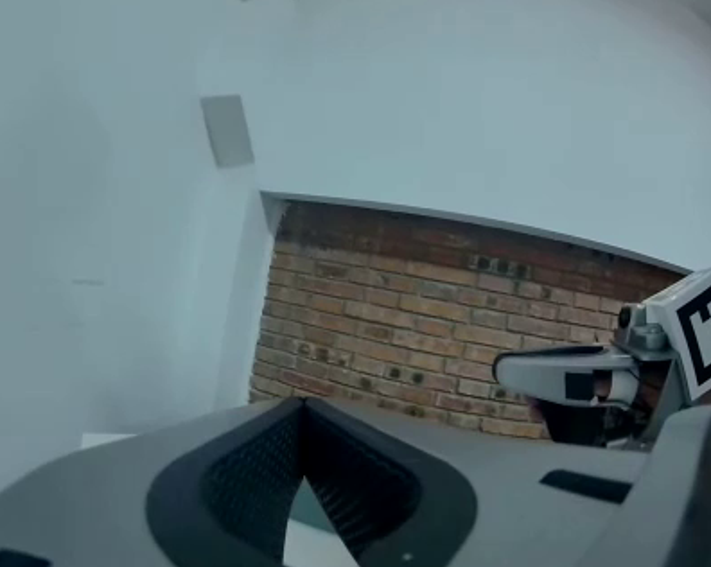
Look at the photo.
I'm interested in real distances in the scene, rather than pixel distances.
measured distance the spot at pixel (268,42) to the spot at pixel (209,121):
0.42 metres
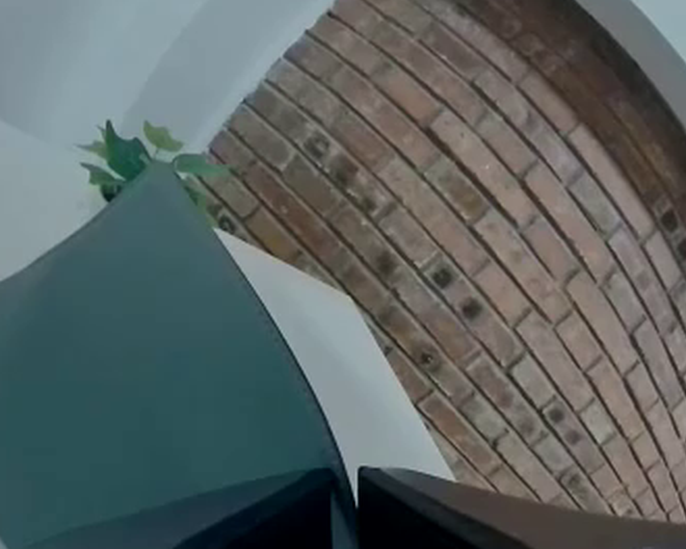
measured distance the spot at pixel (273,285) to the spot at pixel (475,333):
0.37 metres
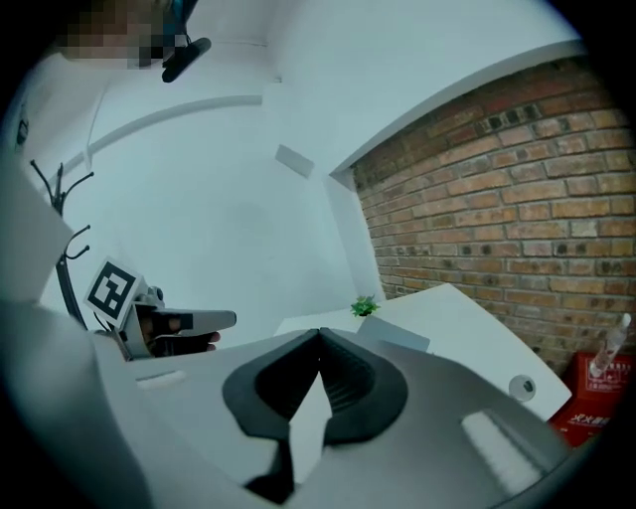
measured distance the spot at pixel (258,293) to the spot at pixel (269,242):
0.28 metres
